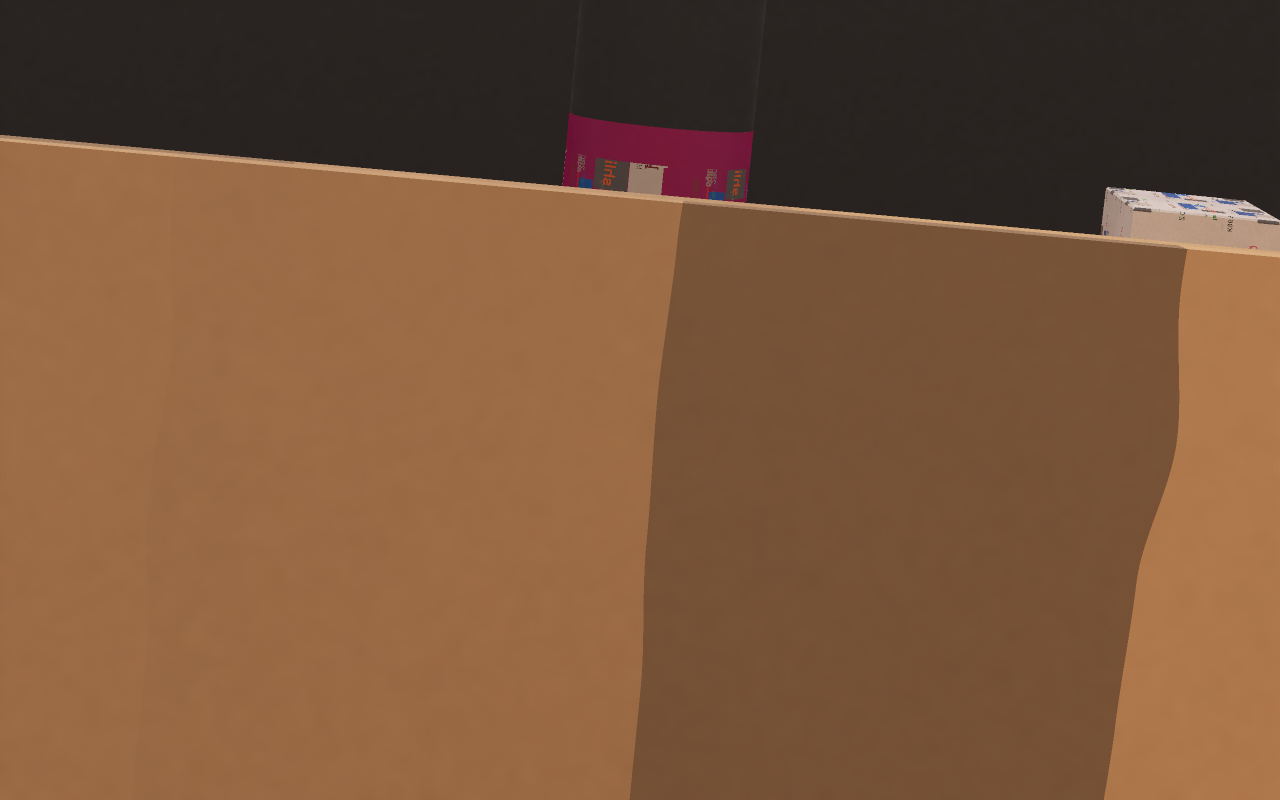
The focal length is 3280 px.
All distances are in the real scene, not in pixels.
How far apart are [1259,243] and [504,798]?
46.8 centimetres

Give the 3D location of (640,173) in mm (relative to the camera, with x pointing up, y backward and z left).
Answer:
(105, -1521, 0)

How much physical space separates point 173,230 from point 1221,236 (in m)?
0.512

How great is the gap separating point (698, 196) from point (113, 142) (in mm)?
614

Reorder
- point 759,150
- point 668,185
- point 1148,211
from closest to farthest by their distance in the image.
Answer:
point 1148,211 → point 668,185 → point 759,150

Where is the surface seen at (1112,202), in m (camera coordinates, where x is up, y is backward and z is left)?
(0.084, -1.394, -0.201)

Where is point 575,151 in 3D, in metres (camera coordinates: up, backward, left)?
(0.117, -1.543, 0.030)

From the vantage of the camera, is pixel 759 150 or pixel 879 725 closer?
pixel 879 725

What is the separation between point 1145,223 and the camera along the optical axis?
132.5 cm

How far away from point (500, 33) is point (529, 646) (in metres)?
1.073

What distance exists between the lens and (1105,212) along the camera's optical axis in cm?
141.4

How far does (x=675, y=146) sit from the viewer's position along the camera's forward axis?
4.983ft

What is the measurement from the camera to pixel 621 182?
5.000 feet

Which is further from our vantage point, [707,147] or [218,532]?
[707,147]

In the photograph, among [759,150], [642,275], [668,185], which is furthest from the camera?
[759,150]

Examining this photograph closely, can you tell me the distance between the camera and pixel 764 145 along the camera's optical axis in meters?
2.053

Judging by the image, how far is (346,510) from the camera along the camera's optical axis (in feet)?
3.253

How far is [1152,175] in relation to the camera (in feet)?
6.798

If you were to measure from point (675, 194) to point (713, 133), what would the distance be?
0.110ft

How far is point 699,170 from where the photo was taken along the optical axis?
5.001ft

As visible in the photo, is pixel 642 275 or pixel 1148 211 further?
pixel 1148 211

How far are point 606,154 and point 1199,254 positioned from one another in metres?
0.566

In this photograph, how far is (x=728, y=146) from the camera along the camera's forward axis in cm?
153.2
